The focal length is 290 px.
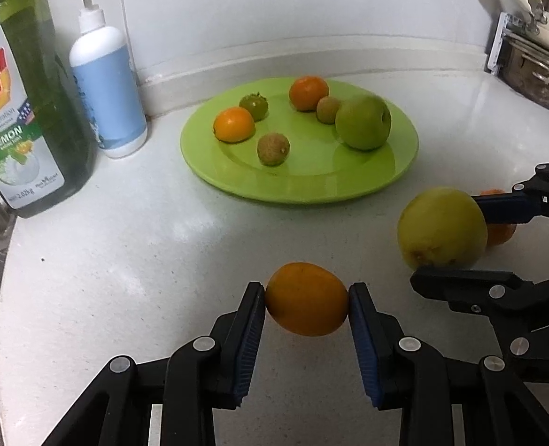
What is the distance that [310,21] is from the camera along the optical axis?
0.33 m

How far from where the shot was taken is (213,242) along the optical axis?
7.57 inches

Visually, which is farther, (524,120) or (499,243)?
(524,120)

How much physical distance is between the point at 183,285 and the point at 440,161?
0.25 m

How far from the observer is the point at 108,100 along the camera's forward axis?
0.22 metres

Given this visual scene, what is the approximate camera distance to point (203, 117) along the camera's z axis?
274mm

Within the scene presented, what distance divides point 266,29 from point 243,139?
187mm

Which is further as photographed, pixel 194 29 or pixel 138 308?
pixel 194 29

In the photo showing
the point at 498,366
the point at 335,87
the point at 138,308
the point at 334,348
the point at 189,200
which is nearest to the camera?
the point at 498,366

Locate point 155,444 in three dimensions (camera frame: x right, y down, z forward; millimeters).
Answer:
(-65, 113, 107)

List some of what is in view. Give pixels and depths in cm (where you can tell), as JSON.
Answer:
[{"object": "green plate", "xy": [355, 174], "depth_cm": 21.3}, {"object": "white pump bottle", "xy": [107, 72], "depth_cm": 20.2}, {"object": "green apple", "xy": [364, 123], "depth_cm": 21.5}, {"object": "yellow-green apple", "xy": [440, 227], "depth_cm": 11.9}, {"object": "dish soap bottle", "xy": [11, 104]}]

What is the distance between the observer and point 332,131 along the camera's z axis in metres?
0.27

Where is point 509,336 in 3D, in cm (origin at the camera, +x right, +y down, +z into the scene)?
(8.2, 4.2, 7.2)

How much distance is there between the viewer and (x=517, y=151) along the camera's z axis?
0.842 ft

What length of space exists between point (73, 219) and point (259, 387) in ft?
0.70

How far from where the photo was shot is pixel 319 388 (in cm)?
12.6

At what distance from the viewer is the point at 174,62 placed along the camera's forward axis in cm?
30.5

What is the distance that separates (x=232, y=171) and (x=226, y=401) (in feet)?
0.58
